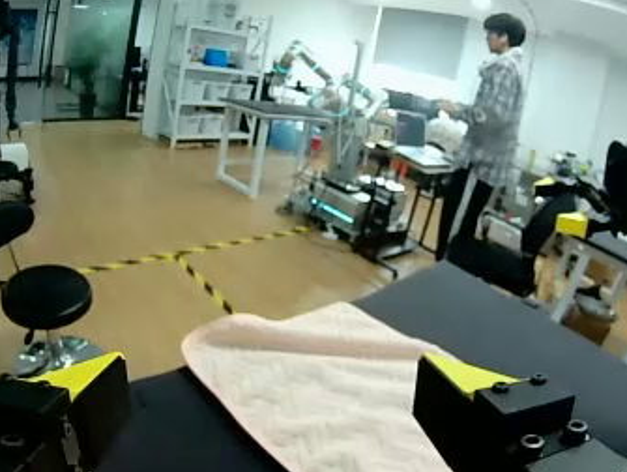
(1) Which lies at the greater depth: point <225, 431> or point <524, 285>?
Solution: point <524, 285>
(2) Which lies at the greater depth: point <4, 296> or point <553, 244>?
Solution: point <553, 244>
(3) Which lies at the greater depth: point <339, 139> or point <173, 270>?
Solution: point <339, 139>
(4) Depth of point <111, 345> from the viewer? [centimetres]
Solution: 130
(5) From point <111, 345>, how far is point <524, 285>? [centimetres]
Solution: 184
